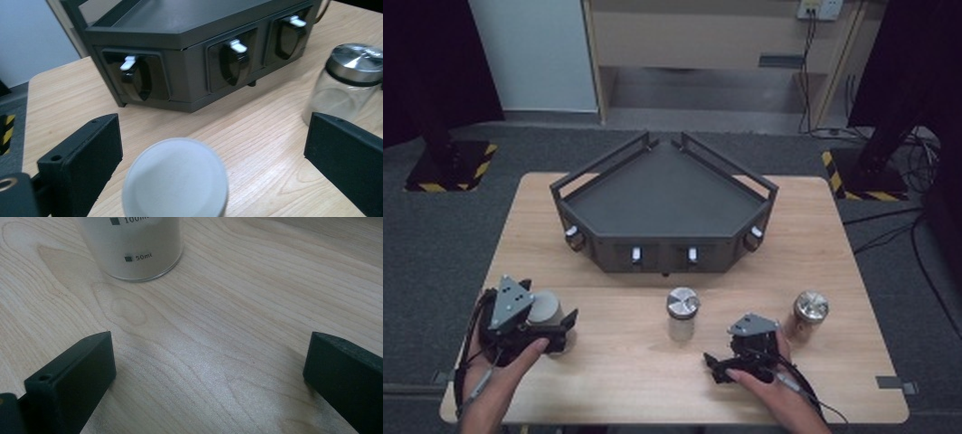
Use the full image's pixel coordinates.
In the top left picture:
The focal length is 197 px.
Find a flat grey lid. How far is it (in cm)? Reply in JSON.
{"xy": [176, 183], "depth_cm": 10.2}
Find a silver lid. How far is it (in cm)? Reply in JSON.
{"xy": [354, 75], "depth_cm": 19.7}
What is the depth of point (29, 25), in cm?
132.5
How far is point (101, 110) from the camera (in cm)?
33.7
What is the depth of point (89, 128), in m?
0.08
